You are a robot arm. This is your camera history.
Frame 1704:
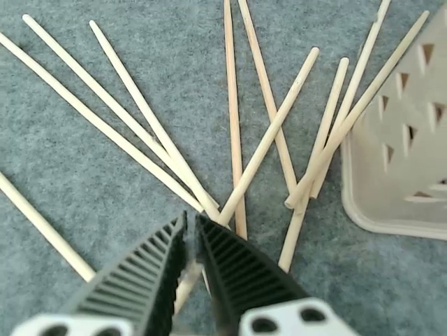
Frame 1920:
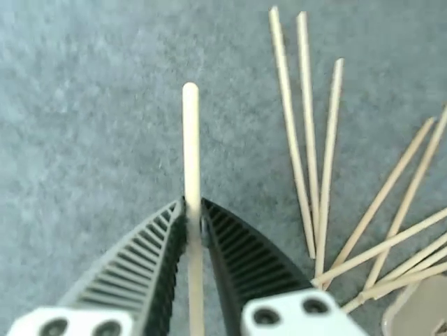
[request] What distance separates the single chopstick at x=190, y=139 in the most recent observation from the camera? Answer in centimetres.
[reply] 12.8
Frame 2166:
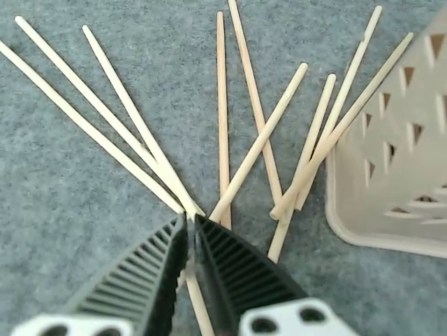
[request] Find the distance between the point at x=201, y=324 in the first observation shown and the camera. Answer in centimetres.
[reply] 15.7
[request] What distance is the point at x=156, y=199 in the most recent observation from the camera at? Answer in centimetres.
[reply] 18.1
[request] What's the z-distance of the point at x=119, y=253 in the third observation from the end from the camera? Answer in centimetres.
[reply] 16.7
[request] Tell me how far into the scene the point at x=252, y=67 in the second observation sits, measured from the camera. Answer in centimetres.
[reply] 24.7
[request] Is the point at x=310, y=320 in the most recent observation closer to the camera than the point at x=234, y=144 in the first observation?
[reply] Yes
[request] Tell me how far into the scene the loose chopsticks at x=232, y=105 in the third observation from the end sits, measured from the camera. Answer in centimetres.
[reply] 20.2
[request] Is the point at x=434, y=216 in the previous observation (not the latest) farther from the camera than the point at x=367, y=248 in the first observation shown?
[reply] Yes
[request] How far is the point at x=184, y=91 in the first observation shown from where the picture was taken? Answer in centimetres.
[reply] 20.8
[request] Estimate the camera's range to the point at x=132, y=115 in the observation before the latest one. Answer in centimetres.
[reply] 22.5
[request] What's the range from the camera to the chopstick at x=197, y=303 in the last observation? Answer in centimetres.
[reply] 16.1
